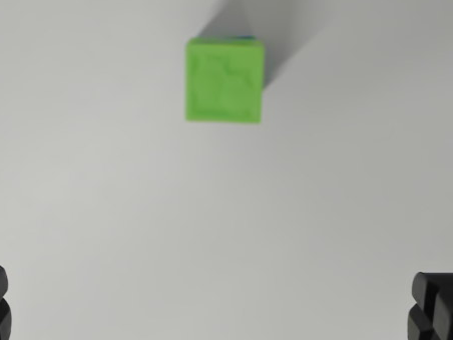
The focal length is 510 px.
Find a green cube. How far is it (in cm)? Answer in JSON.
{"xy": [224, 67], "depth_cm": 35.2}
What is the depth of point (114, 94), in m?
0.462
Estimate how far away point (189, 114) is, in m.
0.360
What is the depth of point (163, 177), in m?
0.484
